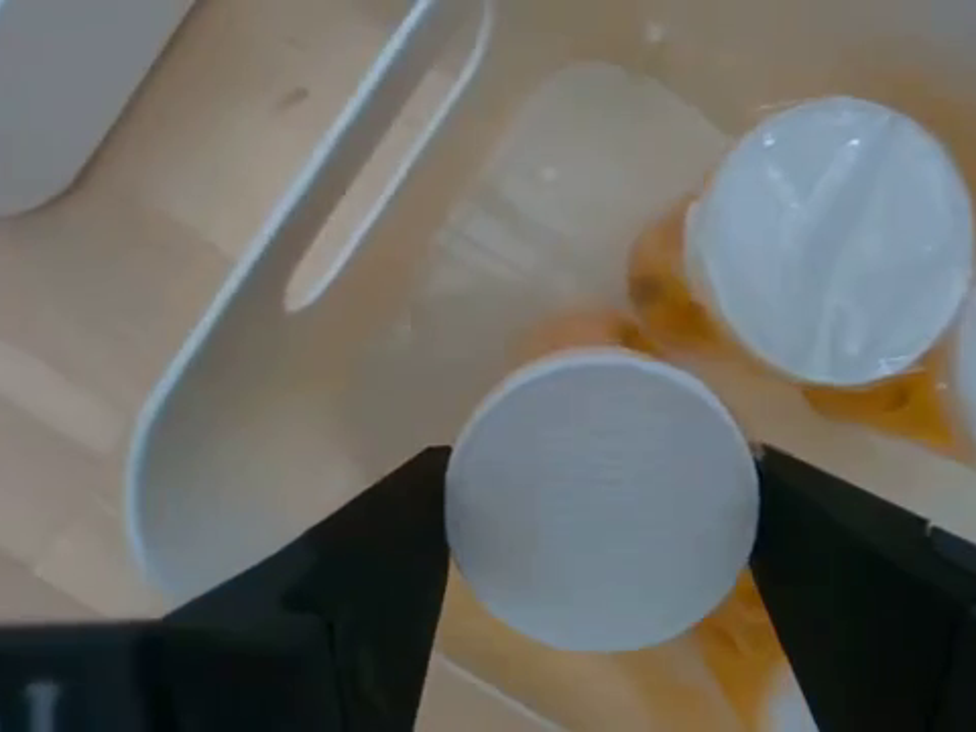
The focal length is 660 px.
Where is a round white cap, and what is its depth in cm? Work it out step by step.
Location: (600, 489)
Edge pixels: (601, 350), (601, 651)
Size in pixels = 651 − 350 = 301 px
Physical size ≈ 4.5 cm
Distance from the camera = focal length × physical size / size in pixels = 660 × 4.5 / 301 = 9.9 cm
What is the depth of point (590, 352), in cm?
9.9
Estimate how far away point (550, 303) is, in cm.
17.0
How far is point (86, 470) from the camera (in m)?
0.16
